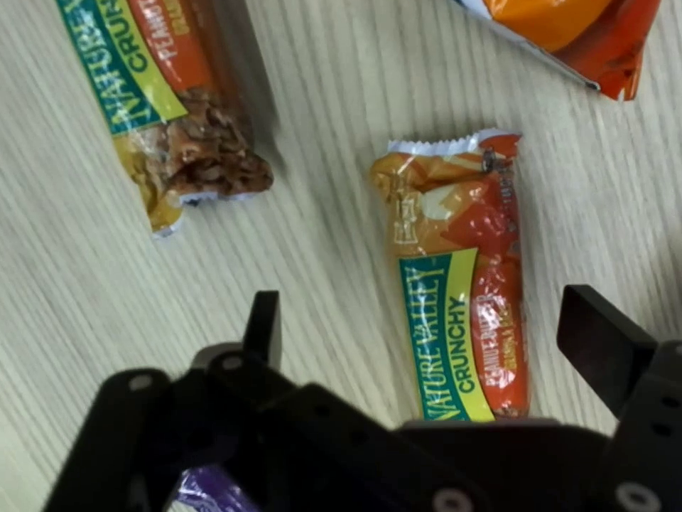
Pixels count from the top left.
How much distance separates the camera from the outer granola bar @ (169, 92) (millimeters)? Answer: 148 millimetres.
Report the depth value at the spot at pixel (99, 365). Give it in millimeters. Answer: 209 millimetres.
What's the z-distance of the spot at pixel (180, 268) from the camera (millimeters)? Answer: 195 millimetres.
ok so the spot at pixel (386, 71) and the spot at pixel (643, 398), which one is further away from the camera in this shot Answer: The spot at pixel (386, 71).
How much distance separates the camera from the spot at pixel (595, 481) (millimeters)? Answer: 76 millimetres.
Work out how far the spot at pixel (105, 242) is from the camera's viewpoint. Give it in millimeters. Answer: 193 millimetres.
The spot at pixel (349, 132) — depth (millimeters)? Answer: 177 millimetres.
